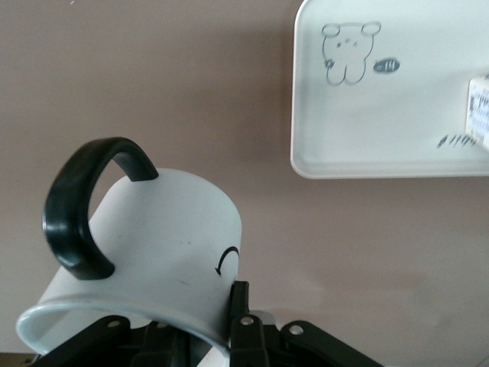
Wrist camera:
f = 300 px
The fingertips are 248 mm off the table.
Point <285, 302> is 0 mm above the table.
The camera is 345 mm above the table.
